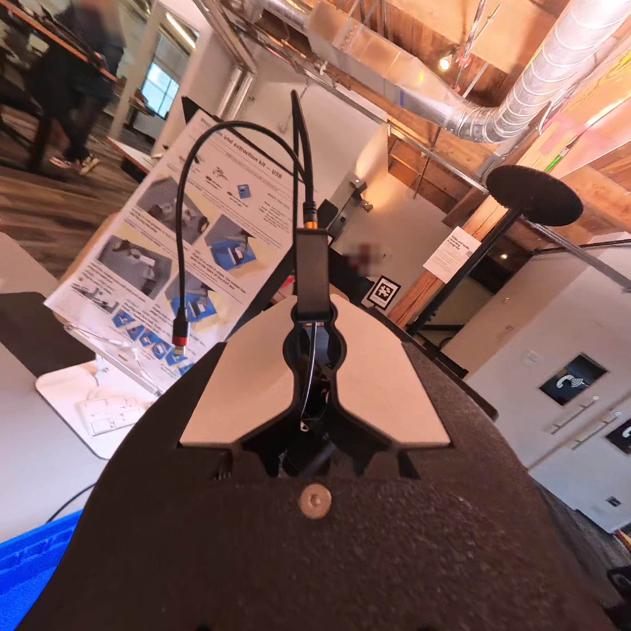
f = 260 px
Estimate depth: the surface at <341, 175>.
[a] 54 feet
[b] 14 feet
[c] 28 feet
b

